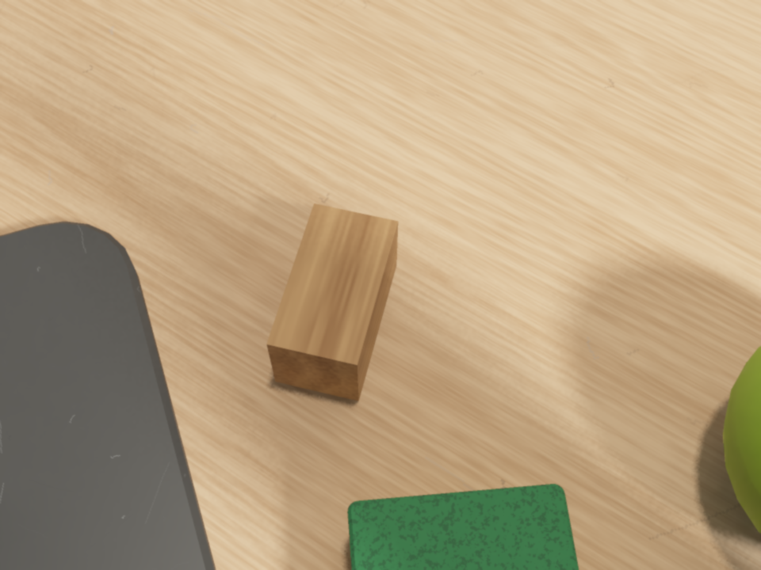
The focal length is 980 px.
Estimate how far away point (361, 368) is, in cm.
28.1
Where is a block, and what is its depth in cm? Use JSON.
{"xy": [334, 302], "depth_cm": 28.0}
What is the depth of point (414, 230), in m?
0.32
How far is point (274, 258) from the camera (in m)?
0.32
